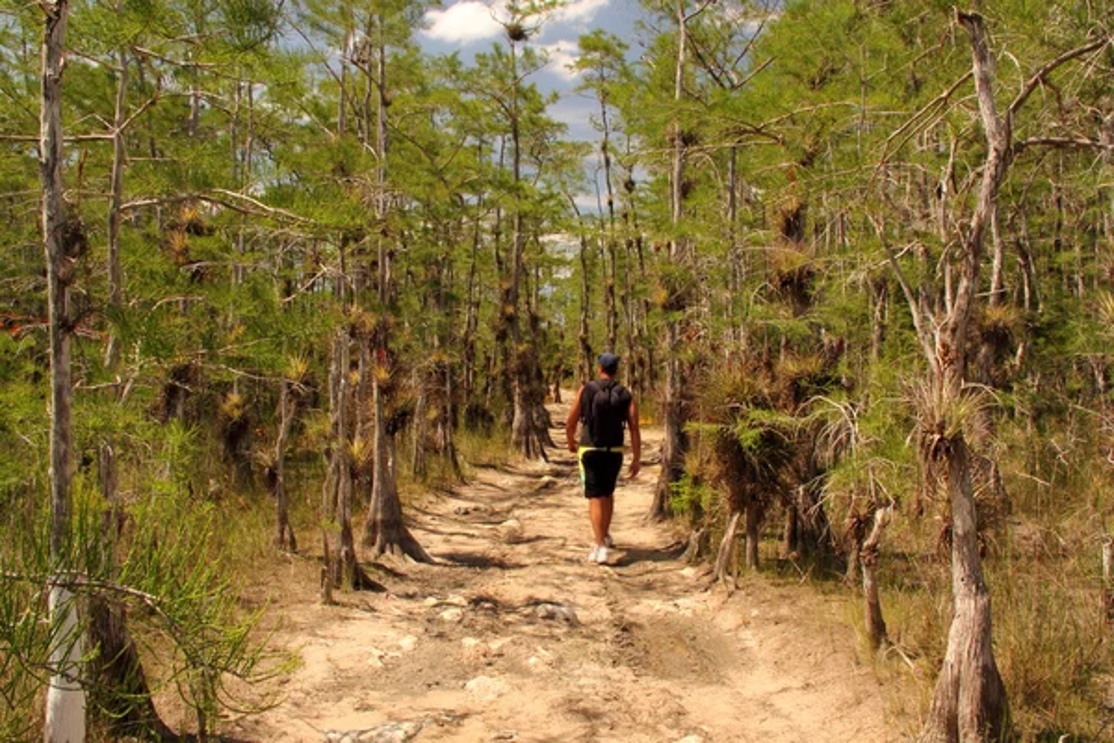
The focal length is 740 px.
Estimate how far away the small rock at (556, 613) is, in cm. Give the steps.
Opposite edges: (534, 608), (578, 620)
Real size ≈ 37.4 cm
Size in the image = √((578 - 534)² + (620 - 608)²) = 46 px
Distance = focal length × real size / size in the image = 740 × 37.4 / 46 = 601.7 cm
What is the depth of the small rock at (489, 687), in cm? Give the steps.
Opposite edges: (464, 685), (508, 691)
Real size ≈ 28.0 cm
Size in the image = √((508 - 464)² + (691 - 685)²) = 44 px
Distance = focal length × real size / size in the image = 740 × 28.0 / 44 = 470.9 cm
